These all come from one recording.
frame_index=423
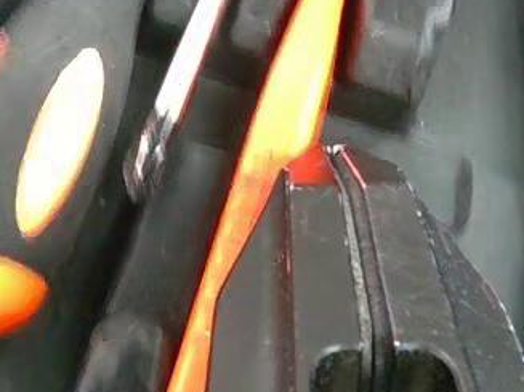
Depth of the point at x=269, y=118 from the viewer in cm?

About 10.6 centimetres from the camera.

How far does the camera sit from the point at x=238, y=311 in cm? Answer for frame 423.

I'd estimate 6.3 centimetres.

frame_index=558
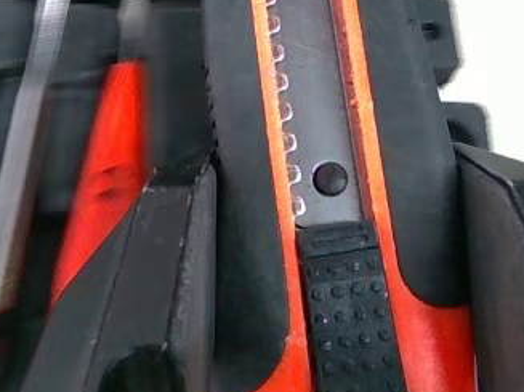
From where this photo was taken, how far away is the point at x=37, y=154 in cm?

It's about 14.6 centimetres away.

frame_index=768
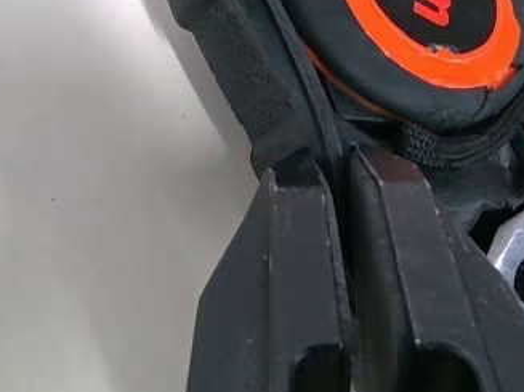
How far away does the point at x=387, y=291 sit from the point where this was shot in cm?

6.8 centimetres or so.

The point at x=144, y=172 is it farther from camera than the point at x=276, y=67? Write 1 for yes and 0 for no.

1

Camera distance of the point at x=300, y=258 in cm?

It's 7.0 centimetres away.

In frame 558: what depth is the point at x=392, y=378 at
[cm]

Roughly 8.6 centimetres.

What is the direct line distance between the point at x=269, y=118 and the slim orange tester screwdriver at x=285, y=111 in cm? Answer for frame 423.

They're about 0.3 centimetres apart.

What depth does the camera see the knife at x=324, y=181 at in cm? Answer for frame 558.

It's 9.8 centimetres away.

